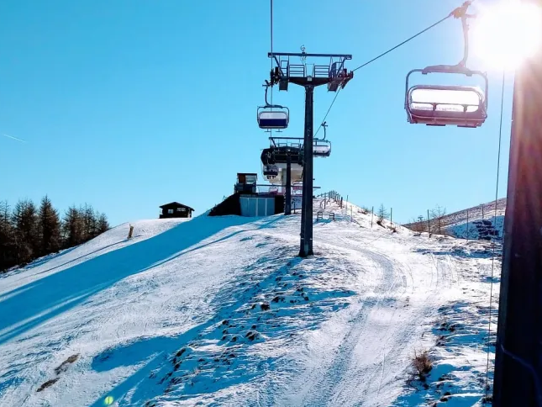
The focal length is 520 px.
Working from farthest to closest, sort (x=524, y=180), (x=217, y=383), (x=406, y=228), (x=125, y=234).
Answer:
(x=125, y=234)
(x=406, y=228)
(x=217, y=383)
(x=524, y=180)

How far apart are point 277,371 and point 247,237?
18504mm

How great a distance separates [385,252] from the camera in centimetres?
2170

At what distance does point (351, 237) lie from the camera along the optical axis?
26.2 meters

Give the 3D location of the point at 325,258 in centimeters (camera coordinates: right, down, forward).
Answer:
(208, 209, 1950)

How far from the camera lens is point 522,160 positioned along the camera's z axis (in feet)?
8.12

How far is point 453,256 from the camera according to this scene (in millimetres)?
20138

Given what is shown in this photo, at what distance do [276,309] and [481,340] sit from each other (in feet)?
18.5

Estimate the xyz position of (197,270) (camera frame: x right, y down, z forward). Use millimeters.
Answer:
(-2981, 2752, 21483)

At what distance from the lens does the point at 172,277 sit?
2115 cm

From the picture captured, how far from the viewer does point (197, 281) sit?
1931 cm

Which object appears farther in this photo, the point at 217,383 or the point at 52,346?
the point at 52,346

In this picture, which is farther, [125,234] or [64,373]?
[125,234]

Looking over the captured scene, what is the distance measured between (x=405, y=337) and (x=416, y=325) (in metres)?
0.86

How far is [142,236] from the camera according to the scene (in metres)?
39.0

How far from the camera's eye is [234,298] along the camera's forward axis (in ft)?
51.9

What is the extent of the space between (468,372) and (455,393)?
79cm

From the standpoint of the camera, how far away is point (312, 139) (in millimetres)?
20730

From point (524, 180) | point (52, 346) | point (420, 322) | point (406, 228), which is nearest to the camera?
point (524, 180)

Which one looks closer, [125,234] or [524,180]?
[524,180]

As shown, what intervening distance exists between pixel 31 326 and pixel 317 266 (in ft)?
32.5

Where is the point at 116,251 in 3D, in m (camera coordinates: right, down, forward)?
(-9.30, 2.97, 32.27)

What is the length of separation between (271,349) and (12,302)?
16400 mm
